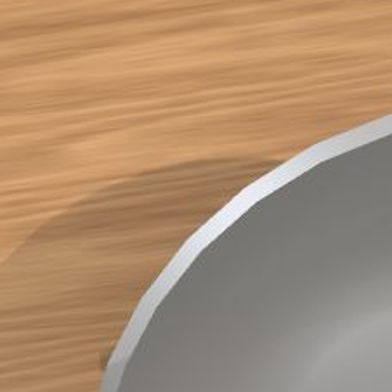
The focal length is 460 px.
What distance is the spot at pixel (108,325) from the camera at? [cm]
10.6
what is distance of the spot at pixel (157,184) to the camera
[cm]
10.5
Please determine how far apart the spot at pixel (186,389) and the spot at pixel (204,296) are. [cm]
2.3
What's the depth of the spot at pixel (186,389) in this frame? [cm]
9.2
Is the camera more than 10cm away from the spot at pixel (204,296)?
No
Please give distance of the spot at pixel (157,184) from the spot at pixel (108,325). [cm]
3.5
